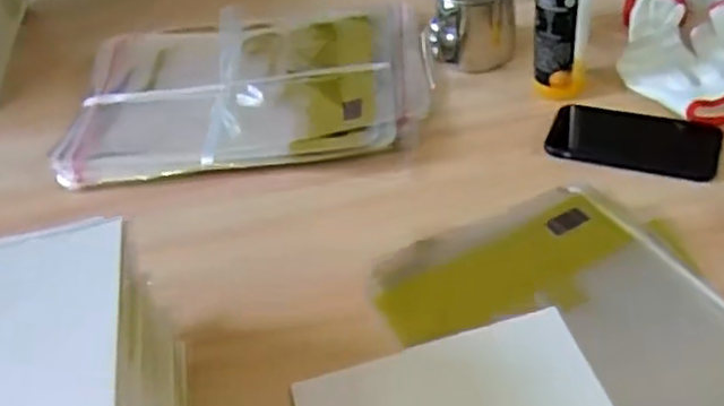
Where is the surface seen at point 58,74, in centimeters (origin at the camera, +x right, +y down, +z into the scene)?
(-37.9, -16.1, 94.8)

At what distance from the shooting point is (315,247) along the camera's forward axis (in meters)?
0.65

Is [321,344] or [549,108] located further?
[549,108]

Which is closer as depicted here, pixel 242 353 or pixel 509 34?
pixel 242 353

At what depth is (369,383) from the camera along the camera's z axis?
0.54m

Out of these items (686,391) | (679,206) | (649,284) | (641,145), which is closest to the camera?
(686,391)

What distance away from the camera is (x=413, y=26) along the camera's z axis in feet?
2.87

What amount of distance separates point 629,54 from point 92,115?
557 millimetres

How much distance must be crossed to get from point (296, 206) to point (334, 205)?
0.03 m

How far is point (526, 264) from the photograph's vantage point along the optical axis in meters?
0.61

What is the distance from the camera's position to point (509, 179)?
68.5 centimetres

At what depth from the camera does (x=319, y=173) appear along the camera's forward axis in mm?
712

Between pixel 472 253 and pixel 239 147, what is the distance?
259mm

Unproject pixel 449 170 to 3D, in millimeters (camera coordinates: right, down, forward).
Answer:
(81, -30, 705)

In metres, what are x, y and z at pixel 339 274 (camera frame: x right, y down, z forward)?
(-0.018, 0.060, 0.636)

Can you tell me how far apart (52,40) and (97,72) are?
171 mm

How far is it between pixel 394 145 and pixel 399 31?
0.20 metres

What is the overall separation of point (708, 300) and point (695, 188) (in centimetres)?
13.6

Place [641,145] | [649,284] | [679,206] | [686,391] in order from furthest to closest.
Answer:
[641,145], [679,206], [649,284], [686,391]

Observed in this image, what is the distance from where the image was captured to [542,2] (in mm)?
706

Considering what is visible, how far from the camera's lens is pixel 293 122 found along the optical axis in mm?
755

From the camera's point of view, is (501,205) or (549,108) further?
(549,108)

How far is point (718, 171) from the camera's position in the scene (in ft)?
2.19
